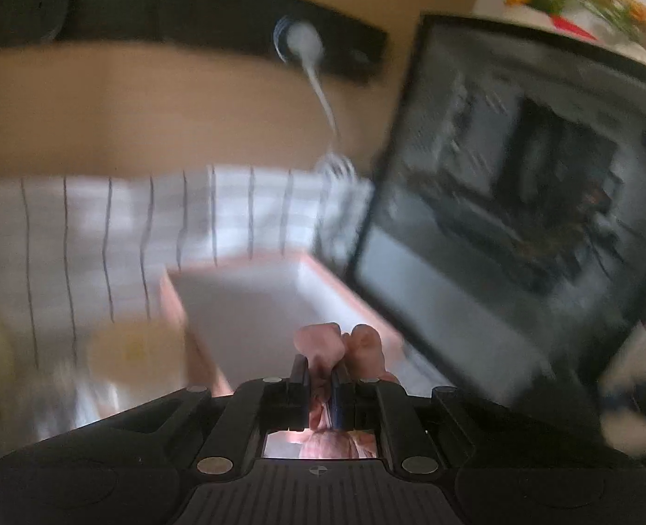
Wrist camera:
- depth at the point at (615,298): 235mm
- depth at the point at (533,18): 432mm
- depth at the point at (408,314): 439mm
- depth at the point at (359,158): 517mm
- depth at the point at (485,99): 317mm
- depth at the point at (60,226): 291mm
